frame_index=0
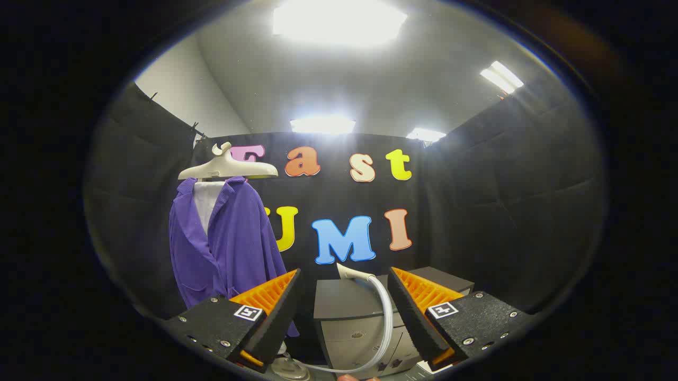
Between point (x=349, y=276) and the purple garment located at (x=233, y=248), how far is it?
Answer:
About 48.2 cm.
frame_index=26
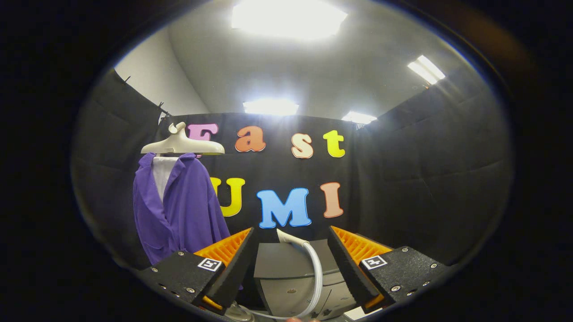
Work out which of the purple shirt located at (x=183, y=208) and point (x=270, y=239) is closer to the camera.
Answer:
The purple shirt located at (x=183, y=208).
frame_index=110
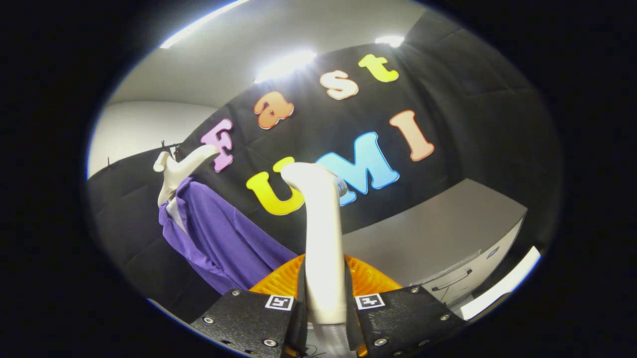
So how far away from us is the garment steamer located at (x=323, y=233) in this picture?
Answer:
About 11.8 cm.
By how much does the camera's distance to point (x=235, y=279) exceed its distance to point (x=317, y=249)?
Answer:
About 20.1 cm.
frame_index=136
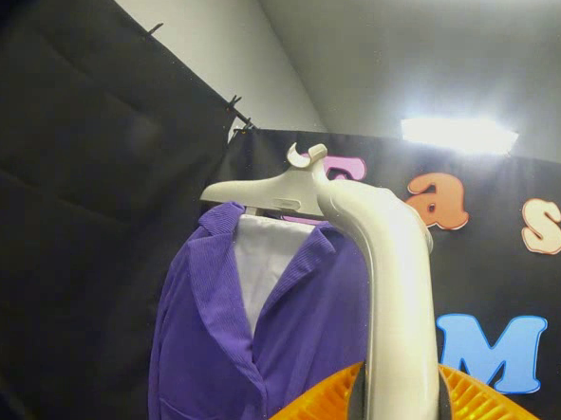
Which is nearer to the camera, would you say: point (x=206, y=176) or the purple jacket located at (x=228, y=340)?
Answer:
The purple jacket located at (x=228, y=340).
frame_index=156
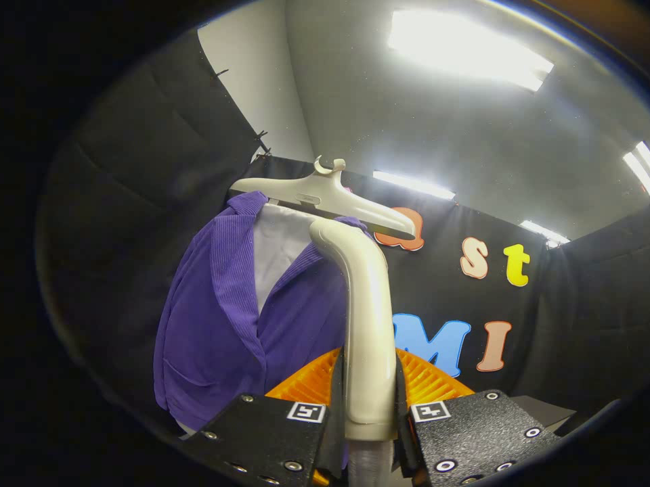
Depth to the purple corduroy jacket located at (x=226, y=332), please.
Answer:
About 27.0 cm.
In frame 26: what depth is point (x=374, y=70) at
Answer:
About 167.6 cm.
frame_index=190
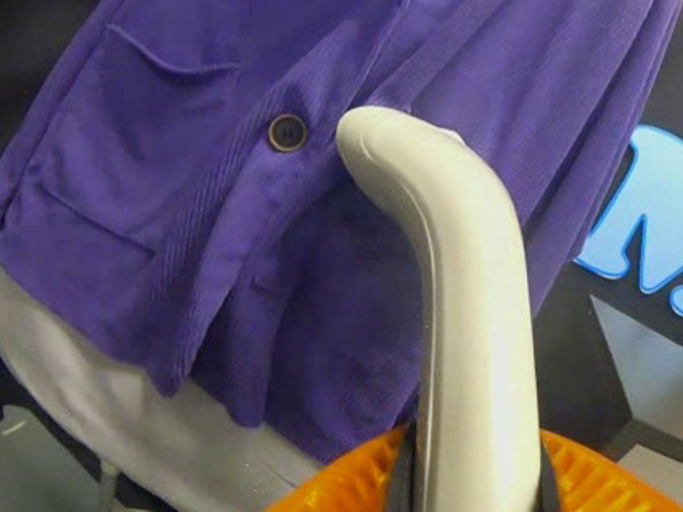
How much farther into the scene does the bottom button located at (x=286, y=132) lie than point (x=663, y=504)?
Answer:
About 19.2 cm.
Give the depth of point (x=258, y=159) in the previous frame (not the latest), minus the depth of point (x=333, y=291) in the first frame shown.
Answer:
67.4 cm.
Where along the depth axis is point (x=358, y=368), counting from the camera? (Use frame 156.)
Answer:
About 9.2 cm.
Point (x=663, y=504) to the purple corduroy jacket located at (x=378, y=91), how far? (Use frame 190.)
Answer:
About 24.6 cm.
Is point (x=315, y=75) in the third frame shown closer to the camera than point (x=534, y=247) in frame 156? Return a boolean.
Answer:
True
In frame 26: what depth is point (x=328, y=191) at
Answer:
About 103.9 cm.
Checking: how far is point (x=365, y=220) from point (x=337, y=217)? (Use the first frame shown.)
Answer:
About 17.3 cm.
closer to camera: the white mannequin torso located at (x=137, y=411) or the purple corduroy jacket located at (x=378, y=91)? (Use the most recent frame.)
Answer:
The purple corduroy jacket.
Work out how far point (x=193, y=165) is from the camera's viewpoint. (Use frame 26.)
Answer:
About 37.9 cm.
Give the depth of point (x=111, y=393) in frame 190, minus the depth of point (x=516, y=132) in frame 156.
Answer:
-97.1 cm.
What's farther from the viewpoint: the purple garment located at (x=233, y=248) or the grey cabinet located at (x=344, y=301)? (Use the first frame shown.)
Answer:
The grey cabinet.
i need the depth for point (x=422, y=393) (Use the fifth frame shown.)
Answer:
About 6.6 cm.
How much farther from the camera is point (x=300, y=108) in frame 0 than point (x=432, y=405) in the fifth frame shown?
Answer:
257.4 cm.
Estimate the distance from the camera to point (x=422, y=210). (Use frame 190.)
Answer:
About 15.3 cm.
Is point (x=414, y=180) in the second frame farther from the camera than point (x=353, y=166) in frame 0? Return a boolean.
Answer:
False
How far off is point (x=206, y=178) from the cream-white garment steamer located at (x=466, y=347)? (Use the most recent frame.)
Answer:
About 21.0 cm.
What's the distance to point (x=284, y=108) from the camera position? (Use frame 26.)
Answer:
About 294.6 cm.
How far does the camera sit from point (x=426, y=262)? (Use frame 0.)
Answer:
About 102.1 cm.
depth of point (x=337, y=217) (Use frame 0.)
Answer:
About 99.6 cm.
